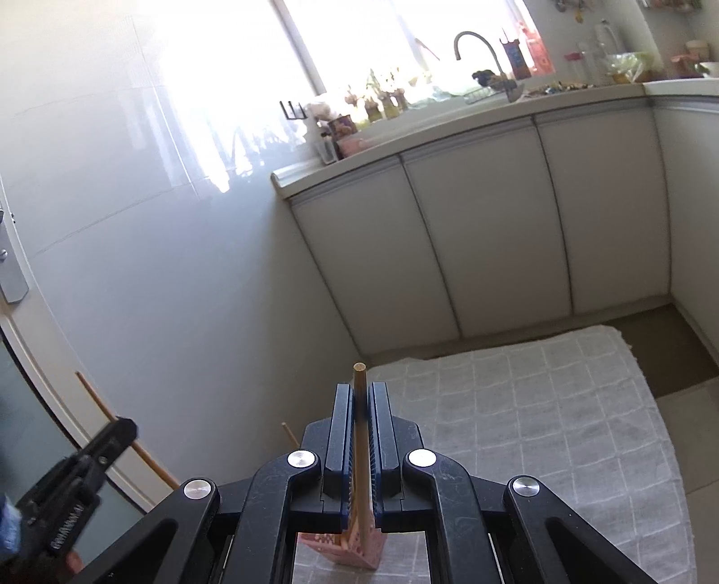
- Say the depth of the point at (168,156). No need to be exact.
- 631 mm
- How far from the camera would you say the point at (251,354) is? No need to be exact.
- 782 mm
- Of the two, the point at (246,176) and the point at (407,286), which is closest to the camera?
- the point at (246,176)
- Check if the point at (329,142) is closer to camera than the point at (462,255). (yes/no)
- no
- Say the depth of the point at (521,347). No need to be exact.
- 610 mm
